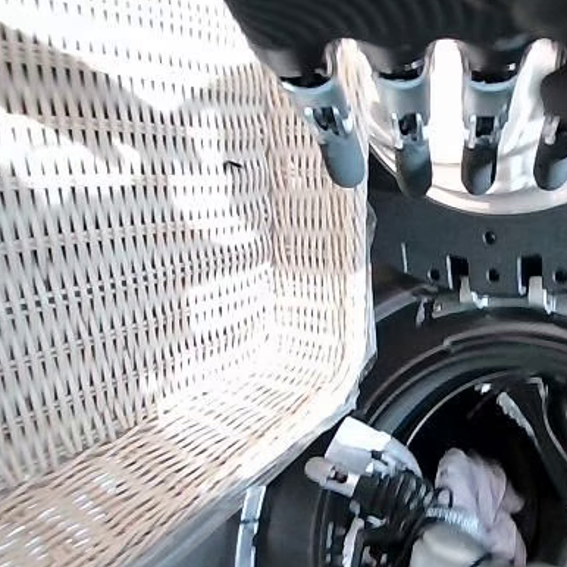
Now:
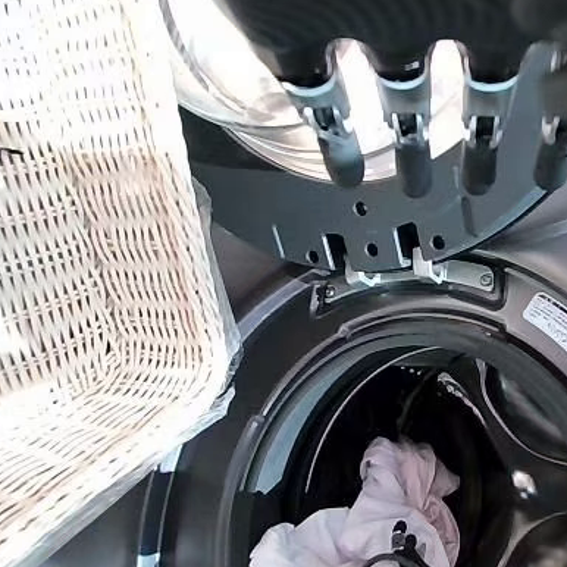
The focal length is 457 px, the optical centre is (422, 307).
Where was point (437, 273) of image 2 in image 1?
[548, 303]
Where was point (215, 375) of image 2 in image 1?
[352, 372]
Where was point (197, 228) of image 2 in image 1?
[363, 243]
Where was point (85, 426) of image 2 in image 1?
[247, 405]
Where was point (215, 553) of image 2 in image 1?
[307, 536]
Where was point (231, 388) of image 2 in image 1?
[359, 386]
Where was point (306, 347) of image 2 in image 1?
[409, 356]
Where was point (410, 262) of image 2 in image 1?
[526, 290]
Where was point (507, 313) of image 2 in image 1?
out of view
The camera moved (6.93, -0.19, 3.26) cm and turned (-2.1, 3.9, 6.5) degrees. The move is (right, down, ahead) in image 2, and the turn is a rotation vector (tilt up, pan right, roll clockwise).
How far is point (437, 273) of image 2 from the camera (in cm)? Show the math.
In image 1: (548, 303)
Lens distortion: small
Without the rotation = (548, 303) rotated by (2.1, -3.9, -6.5) degrees = (513, 274)
Shift in x = 513 − 437 = 76 px
Pixels from centre = 513 − 422 = 91 px
Depth = (focal length × move right − pixels from centre × move ahead) / shift = (457 × 6.93 − 91 × 3.26) / 76 = (3167.01 − 296.66) / 76 = 2870.35 / 76 = 37.8 cm
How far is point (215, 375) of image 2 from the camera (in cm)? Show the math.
In image 1: (352, 372)
Lens distortion: small
Without the rotation = (352, 372) rotated by (2.1, -3.9, -6.5) degrees = (327, 365)
Shift in x = 327 − 215 = 112 px
Pixels from centre = 327 − 422 = -95 px
Depth = (focal length × move right − pixels from centre × move ahead) / shift = (457 × 6.93 − (-95) × 3.26) / 112 = (3167.01 − (-309.7)) / 112 = 3476.71 / 112 = 31.0 cm
